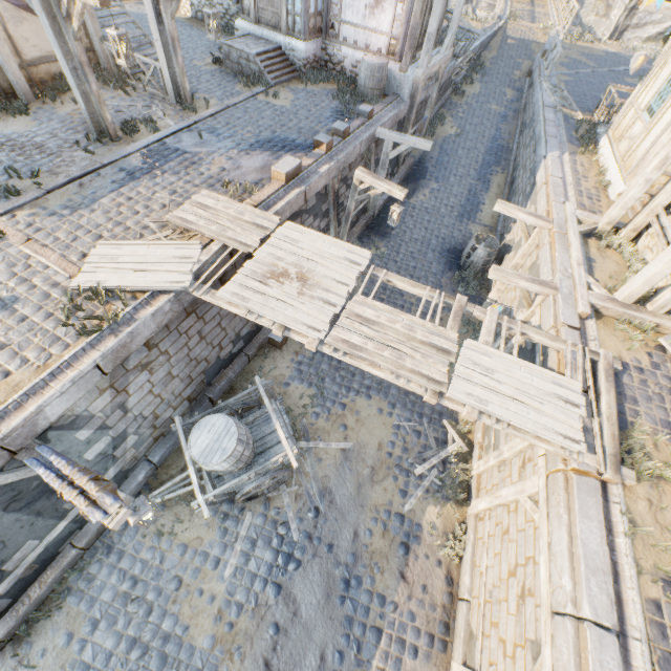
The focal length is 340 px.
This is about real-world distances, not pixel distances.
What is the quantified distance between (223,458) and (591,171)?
1338 centimetres

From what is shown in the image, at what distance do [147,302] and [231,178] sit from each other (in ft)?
13.8

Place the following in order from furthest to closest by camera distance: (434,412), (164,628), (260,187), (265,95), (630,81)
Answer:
(630,81)
(265,95)
(434,412)
(260,187)
(164,628)

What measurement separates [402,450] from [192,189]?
802 centimetres

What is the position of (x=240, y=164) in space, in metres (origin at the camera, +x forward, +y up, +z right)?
(8.77, 4.48, -2.48)

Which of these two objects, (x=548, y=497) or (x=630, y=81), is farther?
(x=630, y=81)

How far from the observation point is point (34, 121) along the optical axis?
8.93 m

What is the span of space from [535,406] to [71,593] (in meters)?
8.67

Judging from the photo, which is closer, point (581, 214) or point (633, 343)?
point (633, 343)

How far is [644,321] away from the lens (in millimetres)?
6730

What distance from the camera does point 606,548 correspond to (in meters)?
4.27

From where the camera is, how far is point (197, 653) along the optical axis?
578 cm

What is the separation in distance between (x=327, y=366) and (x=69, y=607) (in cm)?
688

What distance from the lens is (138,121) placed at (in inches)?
374

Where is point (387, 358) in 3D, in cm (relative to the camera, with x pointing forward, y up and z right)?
(542, -36, 84)

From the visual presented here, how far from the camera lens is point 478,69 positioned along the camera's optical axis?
18.8 meters

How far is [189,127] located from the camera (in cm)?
960

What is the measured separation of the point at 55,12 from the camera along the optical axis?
276 inches

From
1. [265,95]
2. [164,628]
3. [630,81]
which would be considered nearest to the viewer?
[164,628]

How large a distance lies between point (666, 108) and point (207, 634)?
15.9m

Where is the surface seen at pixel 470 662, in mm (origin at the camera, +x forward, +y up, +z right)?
(5703, -5552, 2290)

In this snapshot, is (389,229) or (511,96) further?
(511,96)

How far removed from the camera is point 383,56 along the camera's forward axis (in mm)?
11562
